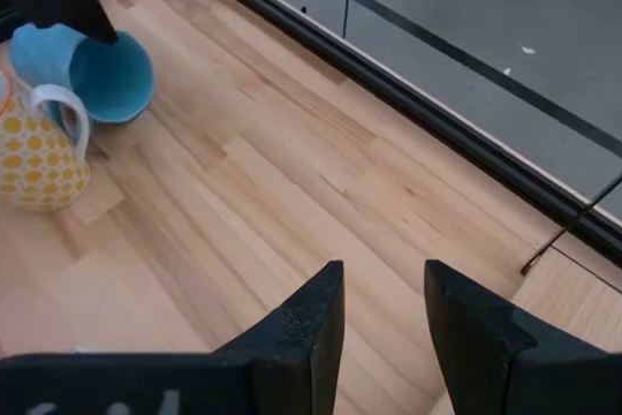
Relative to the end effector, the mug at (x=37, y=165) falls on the left.
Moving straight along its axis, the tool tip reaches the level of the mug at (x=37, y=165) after 188 millimeters.
